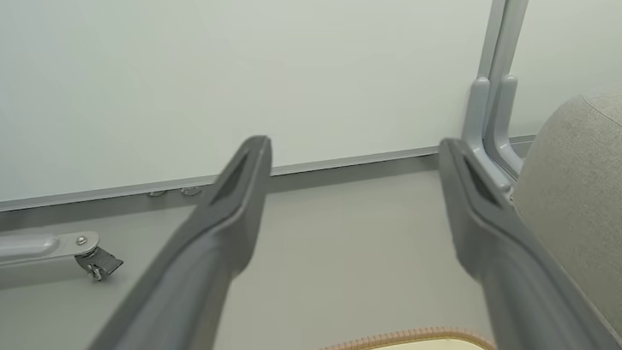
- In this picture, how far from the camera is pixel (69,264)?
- 29.0 in
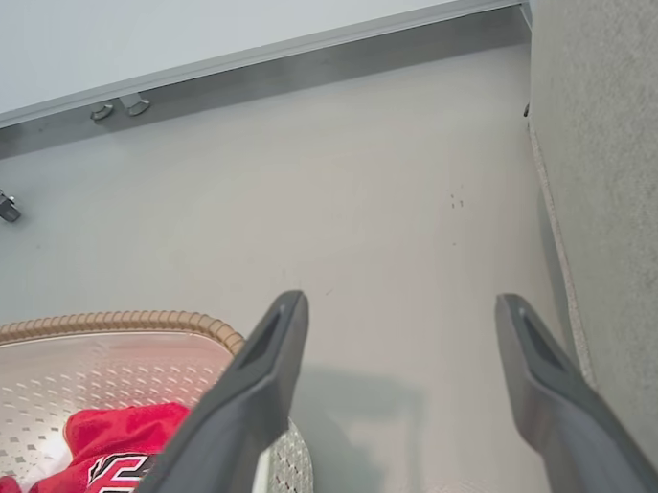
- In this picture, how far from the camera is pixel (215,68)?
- 25.2 in
